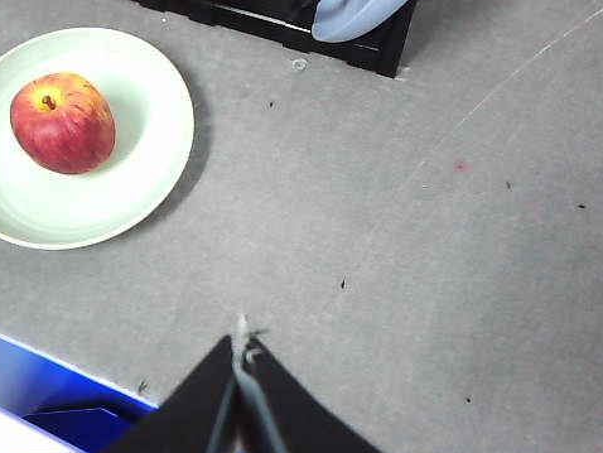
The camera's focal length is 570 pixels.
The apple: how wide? roughly 7.0 cm
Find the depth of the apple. roughly 40.3 cm
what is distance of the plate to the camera roughly 45.5 cm
